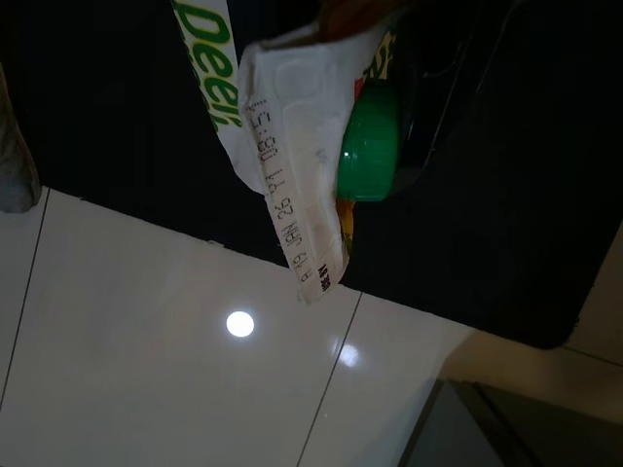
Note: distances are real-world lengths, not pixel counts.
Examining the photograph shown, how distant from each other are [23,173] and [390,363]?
28.55 inches

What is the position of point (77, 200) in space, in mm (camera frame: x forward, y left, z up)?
(658, 404, 67)

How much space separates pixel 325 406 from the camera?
75.8 centimetres

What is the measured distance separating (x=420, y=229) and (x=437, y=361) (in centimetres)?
26.5

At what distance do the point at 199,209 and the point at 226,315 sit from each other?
0.660 feet

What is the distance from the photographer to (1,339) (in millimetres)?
705

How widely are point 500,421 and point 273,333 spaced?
40.9 cm

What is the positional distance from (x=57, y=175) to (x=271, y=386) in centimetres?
53.8

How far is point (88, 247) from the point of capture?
675mm

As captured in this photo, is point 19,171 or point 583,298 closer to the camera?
point 19,171

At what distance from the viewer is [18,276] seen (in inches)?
26.86

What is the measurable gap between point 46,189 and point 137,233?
168 mm

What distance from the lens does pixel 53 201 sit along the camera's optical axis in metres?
0.66

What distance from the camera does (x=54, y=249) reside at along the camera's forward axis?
674 millimetres

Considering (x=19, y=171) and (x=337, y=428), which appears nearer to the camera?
(x=19, y=171)

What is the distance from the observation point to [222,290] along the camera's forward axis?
70.3 centimetres

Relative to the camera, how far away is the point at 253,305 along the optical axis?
71.2 centimetres

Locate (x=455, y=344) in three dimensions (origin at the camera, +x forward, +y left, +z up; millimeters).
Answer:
(749, -279, -205)

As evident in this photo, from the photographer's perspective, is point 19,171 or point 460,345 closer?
point 19,171

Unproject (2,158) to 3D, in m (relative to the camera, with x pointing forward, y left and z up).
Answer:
(0.590, 0.479, 0.127)

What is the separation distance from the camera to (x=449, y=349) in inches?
29.53
